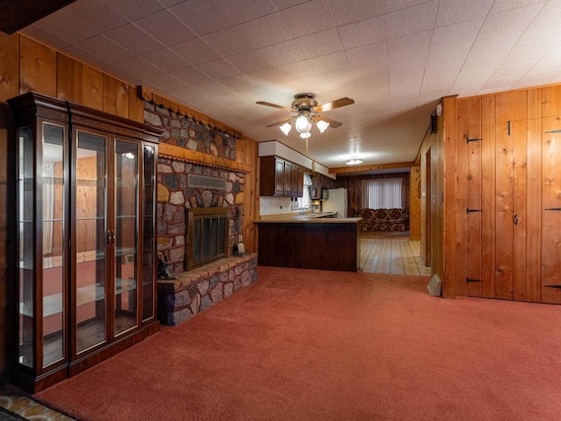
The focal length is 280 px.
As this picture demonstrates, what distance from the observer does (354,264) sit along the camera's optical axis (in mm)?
4807

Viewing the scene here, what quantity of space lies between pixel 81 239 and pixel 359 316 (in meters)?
2.61

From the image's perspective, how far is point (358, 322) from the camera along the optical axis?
8.99 feet

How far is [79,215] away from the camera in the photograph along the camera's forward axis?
211 centimetres

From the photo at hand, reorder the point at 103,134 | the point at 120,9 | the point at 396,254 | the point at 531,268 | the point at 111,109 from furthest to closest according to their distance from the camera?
the point at 396,254 → the point at 531,268 → the point at 111,109 → the point at 103,134 → the point at 120,9

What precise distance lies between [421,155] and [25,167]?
661 cm

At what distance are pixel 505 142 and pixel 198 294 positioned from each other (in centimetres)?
391

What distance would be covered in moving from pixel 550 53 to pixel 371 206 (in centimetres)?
940

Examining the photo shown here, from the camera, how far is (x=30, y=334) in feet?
6.07

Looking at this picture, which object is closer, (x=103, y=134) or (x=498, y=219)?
(x=103, y=134)

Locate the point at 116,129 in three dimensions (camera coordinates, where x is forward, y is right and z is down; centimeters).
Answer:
(216, -127, -63)

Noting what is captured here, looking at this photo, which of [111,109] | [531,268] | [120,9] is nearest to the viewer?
[120,9]

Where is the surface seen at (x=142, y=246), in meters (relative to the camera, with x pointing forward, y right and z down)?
(2.42, -1.20, 0.32)

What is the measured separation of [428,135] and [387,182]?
671 cm

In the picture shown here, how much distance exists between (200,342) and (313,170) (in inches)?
235

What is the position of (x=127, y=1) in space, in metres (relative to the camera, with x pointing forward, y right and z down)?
(1.69, -0.93, -1.27)

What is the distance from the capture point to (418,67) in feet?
8.41

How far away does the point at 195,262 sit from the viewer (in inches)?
138

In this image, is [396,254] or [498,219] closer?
[498,219]

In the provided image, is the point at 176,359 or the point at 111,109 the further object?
the point at 111,109

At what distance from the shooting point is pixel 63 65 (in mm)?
2239

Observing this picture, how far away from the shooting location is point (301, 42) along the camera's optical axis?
7.03 ft

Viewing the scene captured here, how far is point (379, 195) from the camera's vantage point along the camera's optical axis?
1149cm
